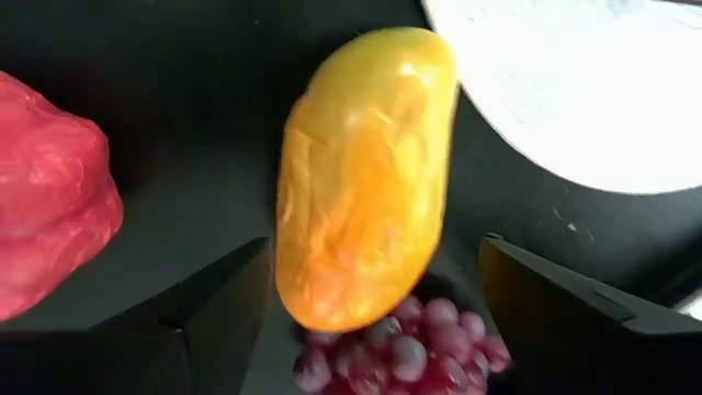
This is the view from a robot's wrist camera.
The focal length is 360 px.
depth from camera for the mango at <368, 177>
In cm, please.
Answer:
approx. 11.7 centimetres
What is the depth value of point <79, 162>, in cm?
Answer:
approx. 10.2 centimetres
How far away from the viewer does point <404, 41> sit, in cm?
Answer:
approx. 11.6 centimetres
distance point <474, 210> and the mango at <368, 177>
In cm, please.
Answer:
approx. 9.7 centimetres
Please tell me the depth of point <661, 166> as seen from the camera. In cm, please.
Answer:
approx. 20.3 centimetres
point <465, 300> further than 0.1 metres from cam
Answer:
yes
